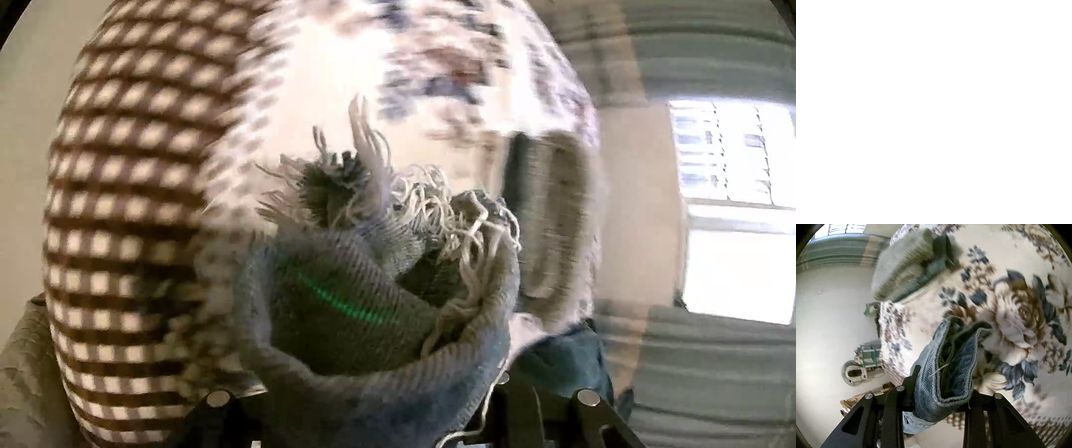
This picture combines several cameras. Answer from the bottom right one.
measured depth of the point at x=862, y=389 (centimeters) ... 130
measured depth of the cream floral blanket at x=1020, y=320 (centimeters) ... 17
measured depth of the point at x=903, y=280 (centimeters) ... 28
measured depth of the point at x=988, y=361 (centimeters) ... 23
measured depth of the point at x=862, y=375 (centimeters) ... 122
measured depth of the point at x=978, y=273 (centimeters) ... 22
